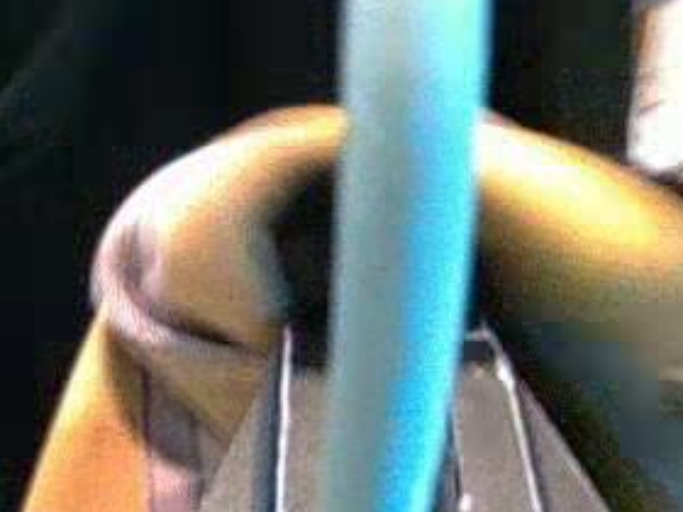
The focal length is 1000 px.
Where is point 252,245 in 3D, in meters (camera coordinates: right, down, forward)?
(-0.009, -0.001, 0.095)

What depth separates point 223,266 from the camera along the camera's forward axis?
0.318ft

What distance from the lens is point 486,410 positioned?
7.9 centimetres

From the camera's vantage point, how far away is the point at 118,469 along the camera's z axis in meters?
0.112

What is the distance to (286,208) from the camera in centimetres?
9.3

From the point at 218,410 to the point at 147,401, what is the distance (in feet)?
0.035

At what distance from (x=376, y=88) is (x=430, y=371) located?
0.053 ft

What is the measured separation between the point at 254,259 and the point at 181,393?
2.1cm

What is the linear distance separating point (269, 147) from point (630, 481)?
0.175ft

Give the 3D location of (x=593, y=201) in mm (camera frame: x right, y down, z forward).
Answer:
(24, -5, 96)

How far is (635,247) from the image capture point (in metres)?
0.097

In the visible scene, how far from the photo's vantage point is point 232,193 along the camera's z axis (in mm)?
95

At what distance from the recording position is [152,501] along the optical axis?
0.110 metres

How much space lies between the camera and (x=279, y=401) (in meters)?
0.082

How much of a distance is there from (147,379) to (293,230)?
29 millimetres

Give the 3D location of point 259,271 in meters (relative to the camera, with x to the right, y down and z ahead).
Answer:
(-0.008, 0.001, 0.095)

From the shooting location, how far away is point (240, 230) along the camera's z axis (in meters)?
0.095
